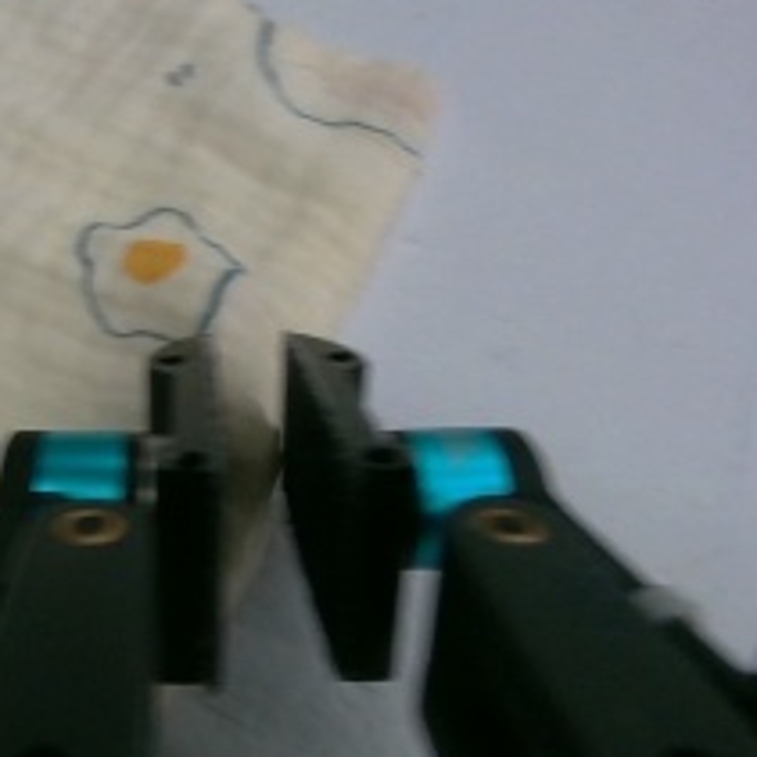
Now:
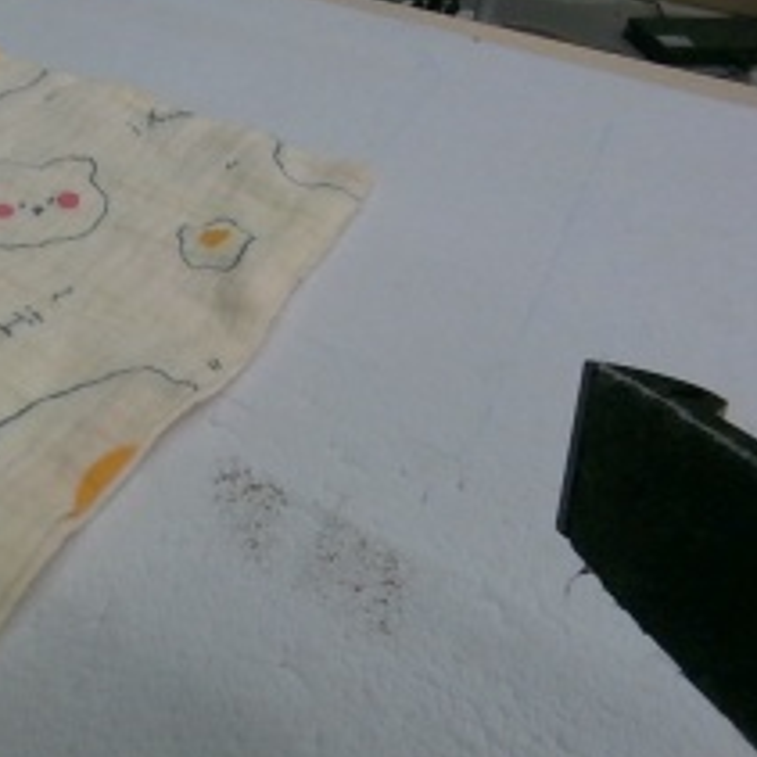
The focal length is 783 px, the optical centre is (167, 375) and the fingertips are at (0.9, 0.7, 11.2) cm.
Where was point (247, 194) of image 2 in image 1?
[212, 149]
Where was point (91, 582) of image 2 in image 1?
out of view
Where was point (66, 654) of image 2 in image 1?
out of view
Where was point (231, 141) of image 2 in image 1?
[177, 17]
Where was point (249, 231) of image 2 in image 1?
[220, 245]
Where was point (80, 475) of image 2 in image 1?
out of view
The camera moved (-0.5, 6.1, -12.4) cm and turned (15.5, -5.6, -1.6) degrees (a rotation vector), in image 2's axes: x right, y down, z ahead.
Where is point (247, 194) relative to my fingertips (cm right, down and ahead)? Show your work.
Match in image 1: (212, 149)
Lens distortion: small
Corrected for the turn = (212, 149) rotated by (-15.5, 5.6, 1.6) degrees = (290, 368)
Disparity in y = 368 - 194 = 174 px
Pixels from centre = 368 - 375 = -7 px
Depth = (focal length × move down - pixels from centre × move ahead) / disparity = (783 × 6.1 - (-7) × (-12.4)) / 174 = (4776.3 - 86.8) / 174 = 4689.5 / 174 = 27.0 cm
Right of the camera = (x - centre x) × depth / focal length = (247 - 167) × 27.0 / 783 = 2.8 cm
Down from the camera = (y - centre y) × depth / focal length = (194 - 375) × 27.0 / 783 = -6.2 cm
Offset = (right, down, depth) - fingertips = (2.8, -6.2, 27.0) - (0.9, 0.7, 11.2) = (1.9, -6.9, 15.8) cm
Between the fingers? no
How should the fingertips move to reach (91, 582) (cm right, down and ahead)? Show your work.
Match in image 1: out of view, so can't triangulate
Depth by eye ≈ 16.7 cm
Right of the camera = (x - centre x) × depth / focal length = (91 - 167) × 16.7 / 783 = -1.6 cm
Down from the camera = (y - centre y) × depth / focal length = (582 - 375) × 16.7 / 783 = 4.4 cm
Offset = (right, down, depth) - fingertips = (-1.6, 4.4, 16.7) - (0.9, 0.7, 11.2) = (-2.5, 3.7, 5.5) cm
Between the fingers? no
